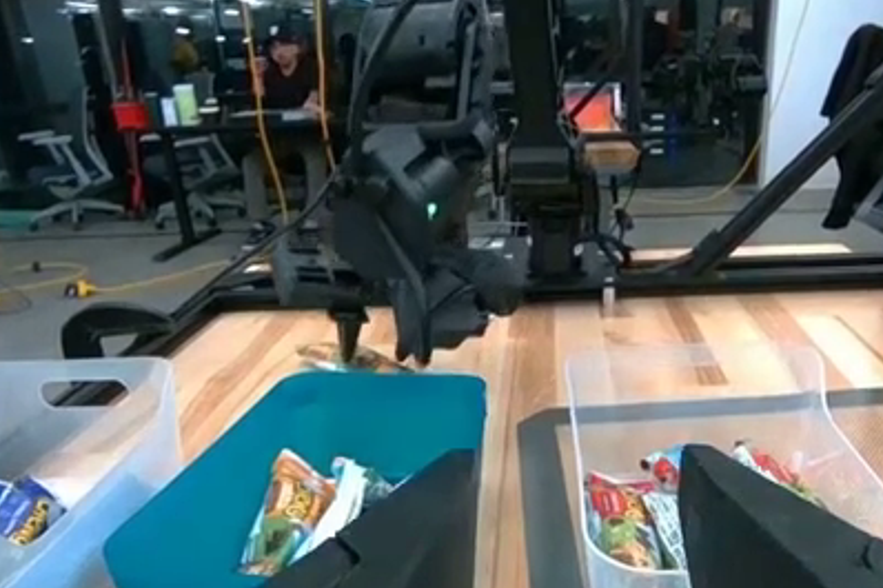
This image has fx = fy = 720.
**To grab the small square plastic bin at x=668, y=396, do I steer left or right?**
right

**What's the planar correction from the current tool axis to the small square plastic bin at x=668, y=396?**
96 millimeters right and 146 millimeters down

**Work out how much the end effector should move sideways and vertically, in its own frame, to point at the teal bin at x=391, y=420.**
88 millimeters left and 130 millimeters down

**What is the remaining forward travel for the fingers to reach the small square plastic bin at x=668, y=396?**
379 millimeters

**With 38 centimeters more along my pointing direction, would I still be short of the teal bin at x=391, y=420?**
no

